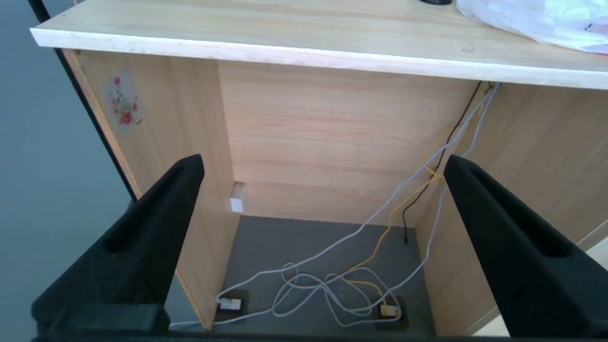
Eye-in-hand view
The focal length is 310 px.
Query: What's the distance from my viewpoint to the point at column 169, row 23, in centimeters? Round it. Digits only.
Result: 35
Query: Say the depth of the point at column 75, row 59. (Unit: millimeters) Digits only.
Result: 366
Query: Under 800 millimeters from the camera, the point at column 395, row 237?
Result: Nope
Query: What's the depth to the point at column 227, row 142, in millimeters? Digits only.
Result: 1059
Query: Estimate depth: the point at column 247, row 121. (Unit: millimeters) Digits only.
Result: 1010
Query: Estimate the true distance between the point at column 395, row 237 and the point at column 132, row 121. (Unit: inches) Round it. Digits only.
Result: 42
